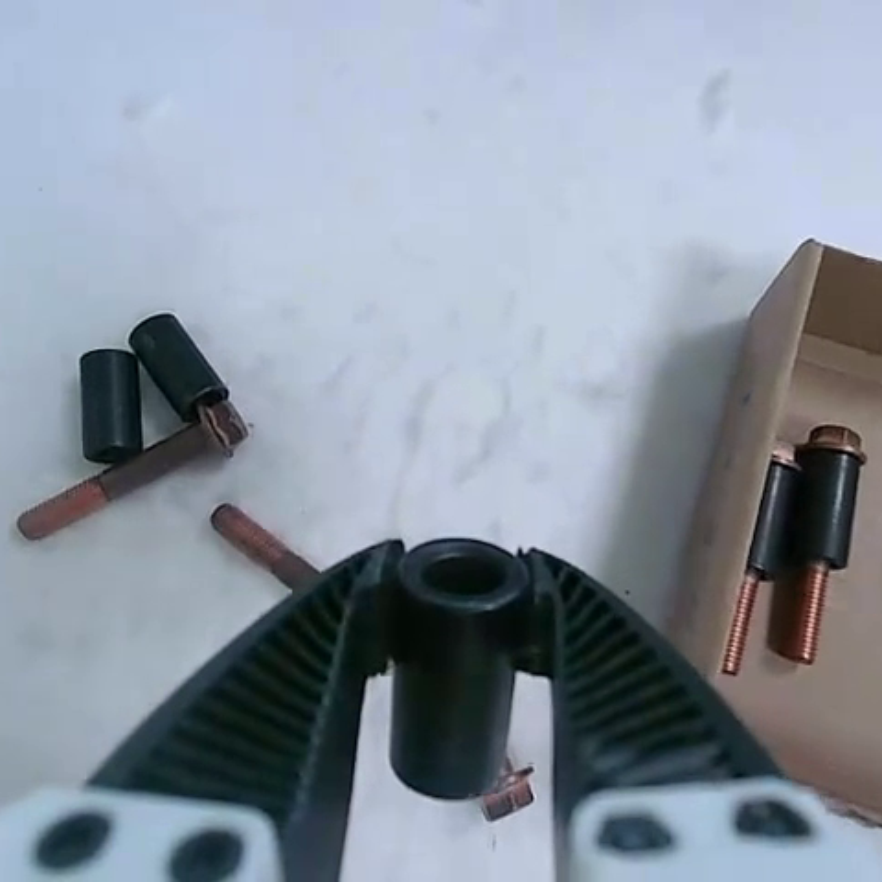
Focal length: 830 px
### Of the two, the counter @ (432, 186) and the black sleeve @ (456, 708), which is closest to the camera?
The black sleeve

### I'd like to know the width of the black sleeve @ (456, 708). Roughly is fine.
18mm

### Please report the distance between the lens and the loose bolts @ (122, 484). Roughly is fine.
261mm

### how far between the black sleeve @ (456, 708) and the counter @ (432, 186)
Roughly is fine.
224mm

